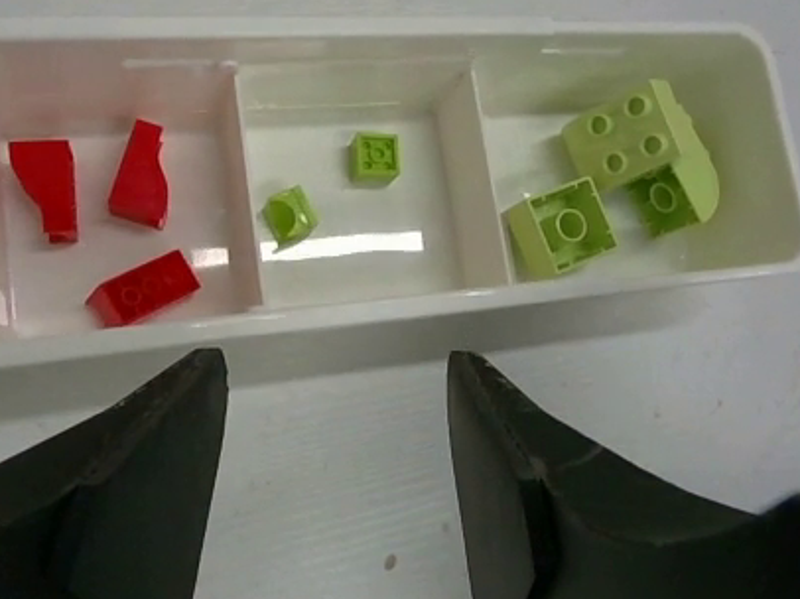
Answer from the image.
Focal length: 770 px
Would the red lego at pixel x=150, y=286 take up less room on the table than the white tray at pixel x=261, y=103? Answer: yes
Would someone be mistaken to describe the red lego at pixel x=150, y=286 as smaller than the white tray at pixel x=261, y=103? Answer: no
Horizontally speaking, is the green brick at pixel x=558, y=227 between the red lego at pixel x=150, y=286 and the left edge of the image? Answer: no
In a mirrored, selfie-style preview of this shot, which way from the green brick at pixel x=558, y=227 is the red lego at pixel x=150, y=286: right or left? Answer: right
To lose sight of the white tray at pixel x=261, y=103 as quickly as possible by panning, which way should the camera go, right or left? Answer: right
